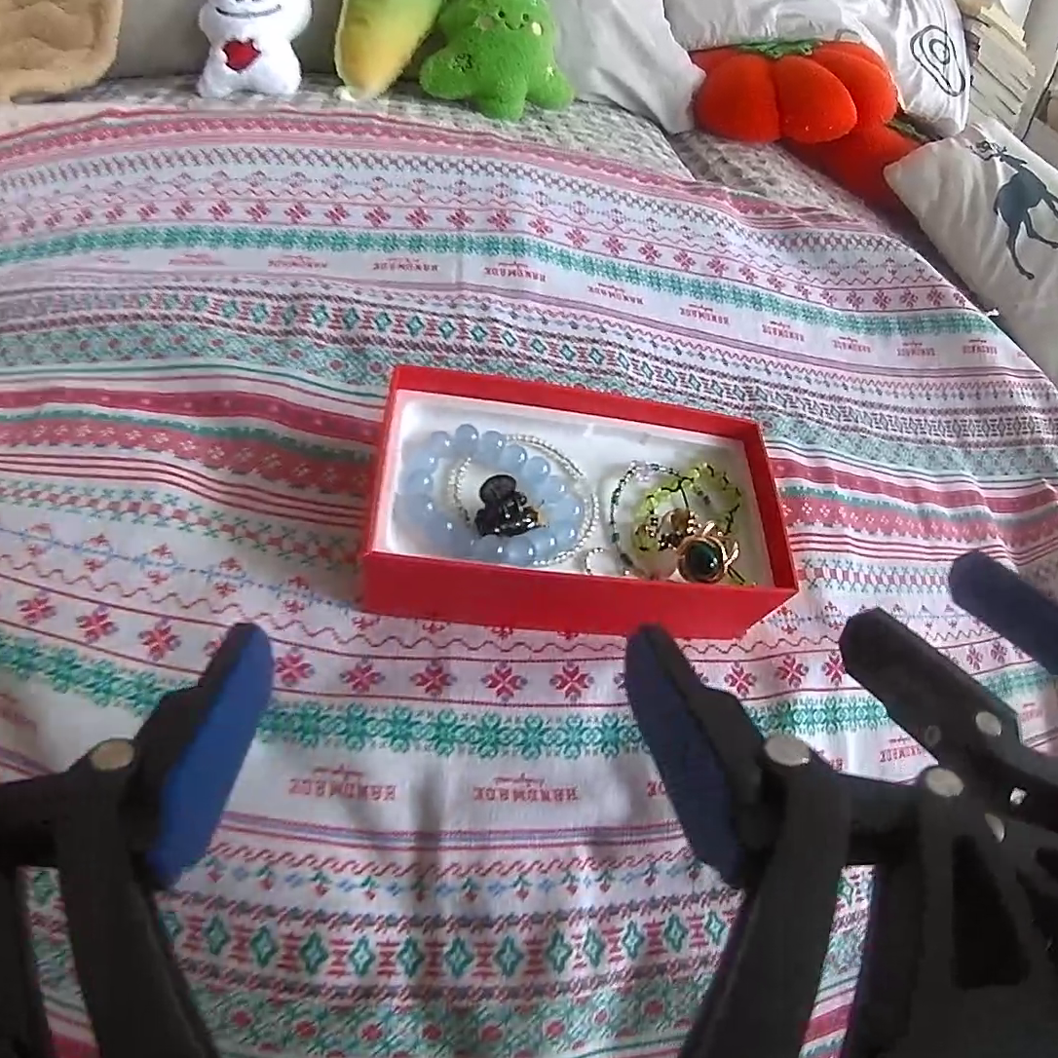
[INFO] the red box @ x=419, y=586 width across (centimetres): 10.4
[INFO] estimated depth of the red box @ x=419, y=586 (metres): 0.220
